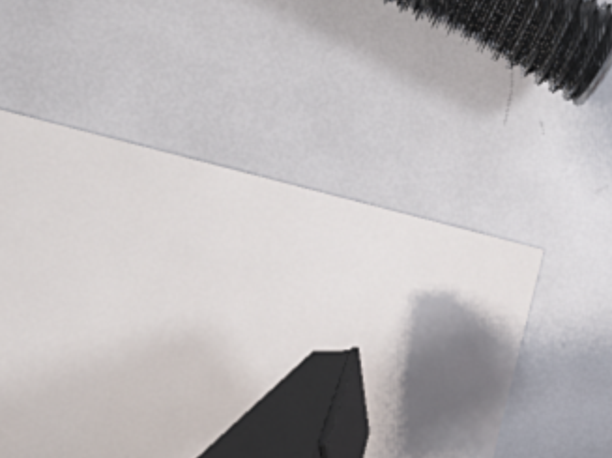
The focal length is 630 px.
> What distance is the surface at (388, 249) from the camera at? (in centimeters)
13.4
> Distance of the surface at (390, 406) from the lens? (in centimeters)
13.3
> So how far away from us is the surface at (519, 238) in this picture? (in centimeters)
13.2
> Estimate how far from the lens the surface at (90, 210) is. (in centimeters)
13.9
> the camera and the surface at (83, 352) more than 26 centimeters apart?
nope
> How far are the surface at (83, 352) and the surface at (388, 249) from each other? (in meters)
0.061
